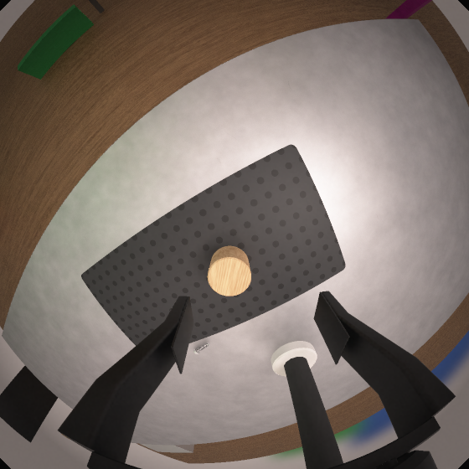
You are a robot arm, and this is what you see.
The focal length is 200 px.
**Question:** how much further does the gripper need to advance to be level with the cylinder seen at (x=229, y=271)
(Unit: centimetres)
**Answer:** 13.2 cm

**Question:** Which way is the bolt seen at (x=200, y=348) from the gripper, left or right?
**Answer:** left

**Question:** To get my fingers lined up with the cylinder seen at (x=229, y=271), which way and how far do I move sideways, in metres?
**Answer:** 0.016 m to the left

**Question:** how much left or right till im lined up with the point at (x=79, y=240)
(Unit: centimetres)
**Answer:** 28.0 cm to the left

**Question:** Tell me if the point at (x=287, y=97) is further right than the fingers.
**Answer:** yes

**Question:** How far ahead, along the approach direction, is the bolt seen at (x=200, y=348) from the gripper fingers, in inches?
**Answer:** 6.5 in

